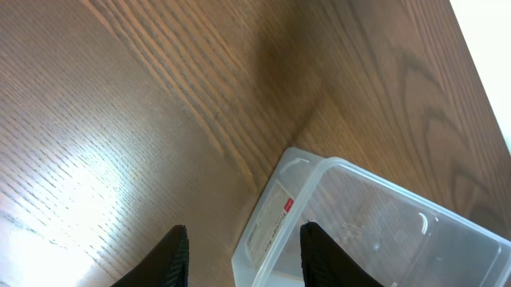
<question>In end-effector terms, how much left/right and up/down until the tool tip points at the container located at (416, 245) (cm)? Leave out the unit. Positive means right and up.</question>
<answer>(25.2, -25.1)</answer>
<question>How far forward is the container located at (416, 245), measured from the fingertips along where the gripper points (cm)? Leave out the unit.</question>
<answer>22.4</answer>
